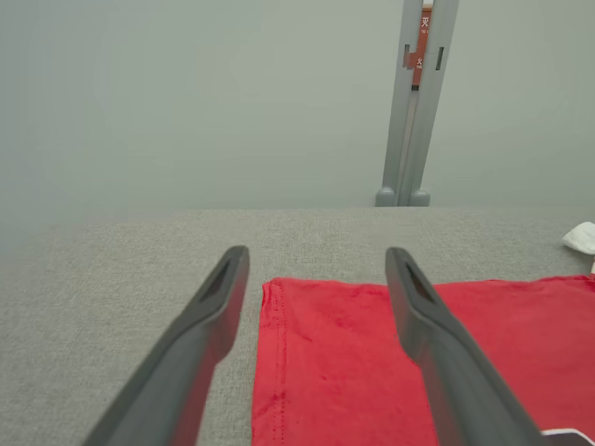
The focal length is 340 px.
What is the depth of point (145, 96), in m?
0.590
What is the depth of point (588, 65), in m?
0.553
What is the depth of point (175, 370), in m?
0.064
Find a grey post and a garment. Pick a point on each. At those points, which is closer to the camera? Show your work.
Grey post: pixel (414, 104), depth ≈ 60.7 cm
Garment: pixel (335, 377), depth ≈ 20.5 cm
Depths: 20.5 < 60.7
Closer: garment
